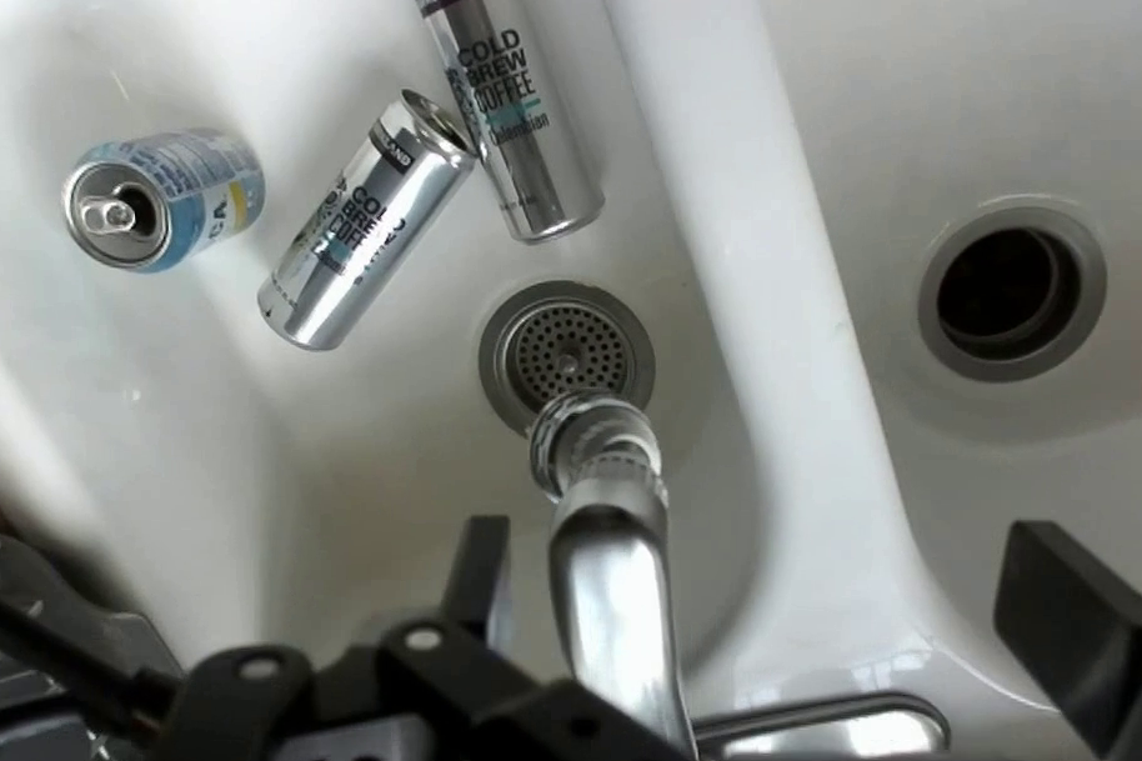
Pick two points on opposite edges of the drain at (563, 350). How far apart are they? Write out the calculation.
True span ≈ 11.2 cm
Edge pixels: (480, 369), (646, 332)
Span in pixels = √((646 − 480)² + (369 − 332)²) = 170 px
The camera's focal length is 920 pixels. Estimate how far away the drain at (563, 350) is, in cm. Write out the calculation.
Depth = focal length × true span / span in pixels = 920 × 11.2 / 170 = 60.6 cm
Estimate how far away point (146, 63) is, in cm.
53.0
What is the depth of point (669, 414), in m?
0.600
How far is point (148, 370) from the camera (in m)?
0.516
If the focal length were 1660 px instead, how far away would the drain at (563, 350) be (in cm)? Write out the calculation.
Depth = focal length × true span / span in pixels = 1660 × 11.2 / 170 = 109.4 cm
